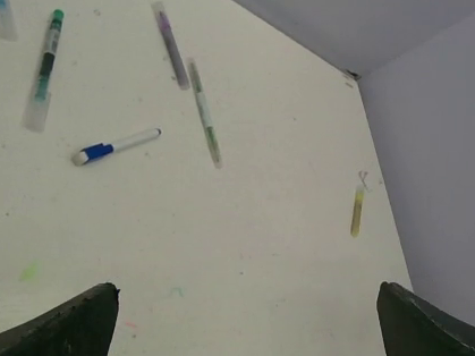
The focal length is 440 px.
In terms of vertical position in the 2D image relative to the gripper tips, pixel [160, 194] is further up.
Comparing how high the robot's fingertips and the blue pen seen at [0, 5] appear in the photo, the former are lower.
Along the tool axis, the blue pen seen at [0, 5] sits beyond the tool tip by 32.1 cm.
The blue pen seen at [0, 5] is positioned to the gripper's left.
